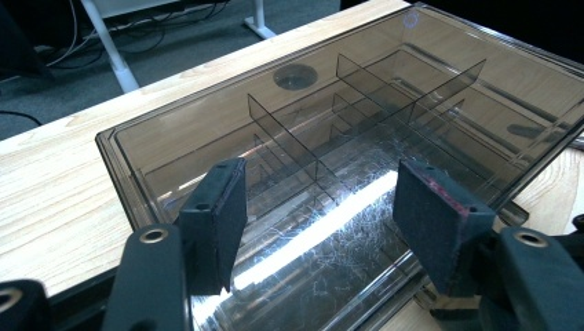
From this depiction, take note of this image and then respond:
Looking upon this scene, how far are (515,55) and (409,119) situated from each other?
0.259 ft

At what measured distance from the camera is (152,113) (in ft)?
0.48

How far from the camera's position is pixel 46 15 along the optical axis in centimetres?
138.1

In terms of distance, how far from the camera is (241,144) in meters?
0.19

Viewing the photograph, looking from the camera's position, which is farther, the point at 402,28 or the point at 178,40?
the point at 178,40

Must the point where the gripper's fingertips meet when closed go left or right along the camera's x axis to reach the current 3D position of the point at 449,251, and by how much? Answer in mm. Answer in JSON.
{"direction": "right", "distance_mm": 28}

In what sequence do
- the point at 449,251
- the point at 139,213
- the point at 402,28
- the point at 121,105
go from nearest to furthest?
the point at 449,251 < the point at 139,213 < the point at 402,28 < the point at 121,105

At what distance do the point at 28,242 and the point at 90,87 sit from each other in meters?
1.41

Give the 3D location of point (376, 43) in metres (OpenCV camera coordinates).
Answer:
(0.062, -0.090, 0.219)

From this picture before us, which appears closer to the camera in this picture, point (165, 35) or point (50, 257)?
point (50, 257)

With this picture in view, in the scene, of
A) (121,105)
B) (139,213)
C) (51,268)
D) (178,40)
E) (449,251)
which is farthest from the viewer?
(178,40)

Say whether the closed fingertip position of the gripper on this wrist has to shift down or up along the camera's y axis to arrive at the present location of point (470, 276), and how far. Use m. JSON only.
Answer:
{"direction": "down", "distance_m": 0.018}

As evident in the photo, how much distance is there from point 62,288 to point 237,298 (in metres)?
0.12

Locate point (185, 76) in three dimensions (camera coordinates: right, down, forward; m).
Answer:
(-0.120, -0.100, 0.334)

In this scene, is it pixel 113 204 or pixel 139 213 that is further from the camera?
pixel 113 204

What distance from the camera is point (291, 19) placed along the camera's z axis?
178.9cm

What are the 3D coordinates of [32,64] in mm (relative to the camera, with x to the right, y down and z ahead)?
(-990, -387, 1131)

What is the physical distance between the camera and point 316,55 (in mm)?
189

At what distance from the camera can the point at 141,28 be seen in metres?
1.68

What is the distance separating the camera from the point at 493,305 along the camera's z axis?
6.2 centimetres

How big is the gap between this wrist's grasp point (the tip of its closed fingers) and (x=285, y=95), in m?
0.10

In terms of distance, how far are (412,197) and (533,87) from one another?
0.508 feet

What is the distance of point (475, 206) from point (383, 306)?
4.1cm

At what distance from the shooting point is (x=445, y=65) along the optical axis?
0.22m

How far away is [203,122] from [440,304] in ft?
0.54

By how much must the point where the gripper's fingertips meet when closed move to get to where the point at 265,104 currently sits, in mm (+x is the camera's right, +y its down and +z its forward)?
(-27, -46, 74)

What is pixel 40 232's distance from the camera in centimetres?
21.5
